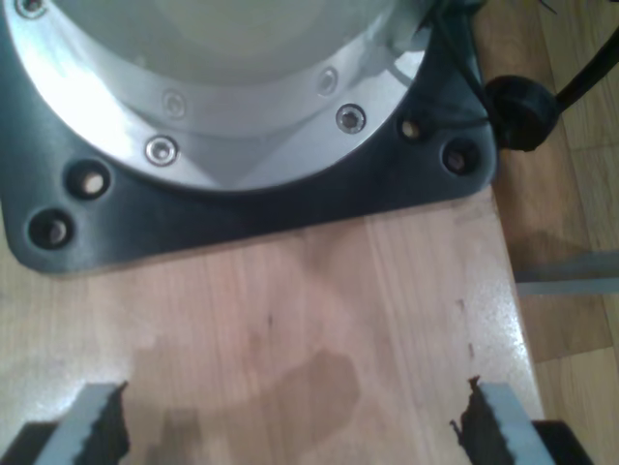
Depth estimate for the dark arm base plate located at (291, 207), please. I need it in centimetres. 16.5 centimetres
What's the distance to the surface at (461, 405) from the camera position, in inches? 7.3 inches
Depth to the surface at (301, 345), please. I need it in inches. 7.1 inches
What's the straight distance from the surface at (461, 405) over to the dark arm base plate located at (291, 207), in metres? 0.082 metres
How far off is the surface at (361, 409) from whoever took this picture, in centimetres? 18.1 centimetres
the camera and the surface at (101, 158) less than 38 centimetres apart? yes
